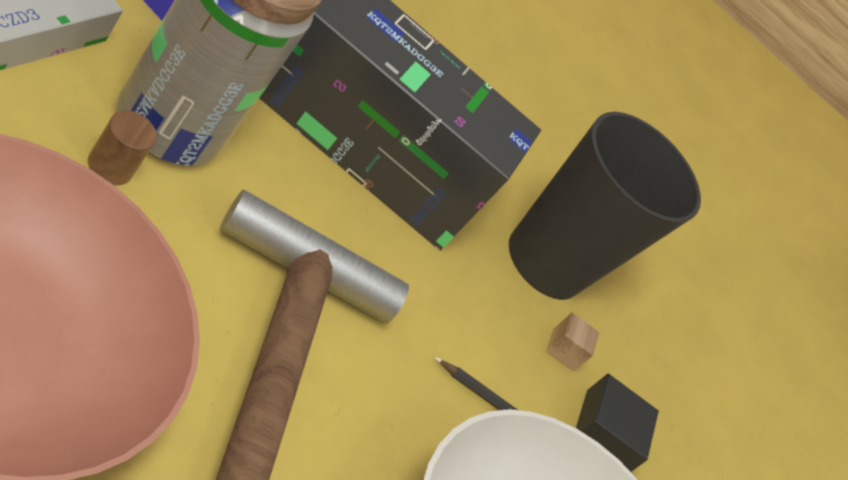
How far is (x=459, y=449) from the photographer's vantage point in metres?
0.688

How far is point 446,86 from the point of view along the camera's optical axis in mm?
804

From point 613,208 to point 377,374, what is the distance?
17.8cm

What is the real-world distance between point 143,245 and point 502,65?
41.7 centimetres

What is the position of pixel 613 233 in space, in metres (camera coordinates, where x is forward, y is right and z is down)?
(0.807, 0.117, -0.004)

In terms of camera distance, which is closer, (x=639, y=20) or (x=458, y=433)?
(x=458, y=433)

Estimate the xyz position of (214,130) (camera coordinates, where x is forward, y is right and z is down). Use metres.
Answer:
(0.727, -0.116, -0.061)

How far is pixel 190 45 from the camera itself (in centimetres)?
68.6

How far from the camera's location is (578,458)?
72.8 cm

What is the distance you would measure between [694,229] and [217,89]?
1.488 feet

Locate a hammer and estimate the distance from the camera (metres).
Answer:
[293, 322], 0.693 metres

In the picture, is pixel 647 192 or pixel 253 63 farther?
pixel 647 192

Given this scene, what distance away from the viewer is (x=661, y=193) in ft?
2.808

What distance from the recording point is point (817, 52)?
1263mm

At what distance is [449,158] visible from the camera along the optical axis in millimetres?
792

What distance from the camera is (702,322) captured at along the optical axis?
0.946 metres

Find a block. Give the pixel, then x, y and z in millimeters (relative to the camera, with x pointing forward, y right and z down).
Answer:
(572, 342), at (819, 93, 64)

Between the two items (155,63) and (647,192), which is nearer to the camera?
(155,63)

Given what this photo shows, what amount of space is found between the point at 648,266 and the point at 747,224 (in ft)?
0.503
